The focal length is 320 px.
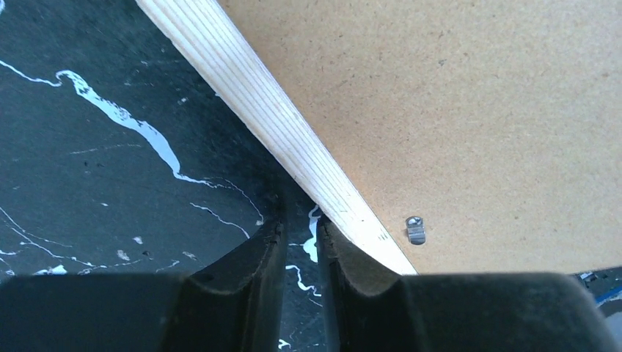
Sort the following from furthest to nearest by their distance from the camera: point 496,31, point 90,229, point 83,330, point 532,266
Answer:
point 532,266
point 90,229
point 496,31
point 83,330

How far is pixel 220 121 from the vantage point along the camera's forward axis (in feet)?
0.381

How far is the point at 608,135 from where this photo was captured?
0.142 meters

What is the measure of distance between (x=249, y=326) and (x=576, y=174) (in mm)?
176

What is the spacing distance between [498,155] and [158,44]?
0.141m

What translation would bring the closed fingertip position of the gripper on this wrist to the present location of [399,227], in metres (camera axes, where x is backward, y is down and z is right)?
(-0.006, 0.006, 0.049)

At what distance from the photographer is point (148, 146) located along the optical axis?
11.5 cm

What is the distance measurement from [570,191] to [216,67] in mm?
180

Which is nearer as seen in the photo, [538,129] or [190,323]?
[190,323]

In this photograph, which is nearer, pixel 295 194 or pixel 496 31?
pixel 496 31

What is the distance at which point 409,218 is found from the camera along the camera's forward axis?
15.3 centimetres

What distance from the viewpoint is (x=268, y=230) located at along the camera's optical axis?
0.116 meters

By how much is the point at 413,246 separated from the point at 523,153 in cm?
6.7

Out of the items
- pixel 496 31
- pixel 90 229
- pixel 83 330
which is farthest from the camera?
pixel 90 229

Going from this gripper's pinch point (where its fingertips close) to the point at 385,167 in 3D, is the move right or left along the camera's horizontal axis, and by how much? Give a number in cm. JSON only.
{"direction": "right", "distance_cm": 3.6}

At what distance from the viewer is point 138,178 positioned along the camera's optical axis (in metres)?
0.122

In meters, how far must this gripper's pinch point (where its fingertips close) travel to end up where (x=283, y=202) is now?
0.011

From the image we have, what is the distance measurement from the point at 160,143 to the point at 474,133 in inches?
4.90

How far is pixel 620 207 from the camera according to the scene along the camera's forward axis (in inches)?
6.90

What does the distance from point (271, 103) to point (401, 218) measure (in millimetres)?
86

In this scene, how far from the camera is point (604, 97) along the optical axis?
0.130 metres

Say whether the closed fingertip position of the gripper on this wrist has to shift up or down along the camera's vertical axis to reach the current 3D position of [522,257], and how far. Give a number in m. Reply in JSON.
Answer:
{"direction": "down", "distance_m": 0.030}

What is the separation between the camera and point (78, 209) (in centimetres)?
12.4

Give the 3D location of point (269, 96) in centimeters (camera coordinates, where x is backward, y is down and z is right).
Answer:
(-10.7, -2.8, -1.2)

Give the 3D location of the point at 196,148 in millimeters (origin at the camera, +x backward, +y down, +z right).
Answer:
(-120, -12, -41)

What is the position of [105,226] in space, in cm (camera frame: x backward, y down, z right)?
(-13.1, 2.0, -8.3)

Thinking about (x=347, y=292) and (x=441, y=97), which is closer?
(x=347, y=292)
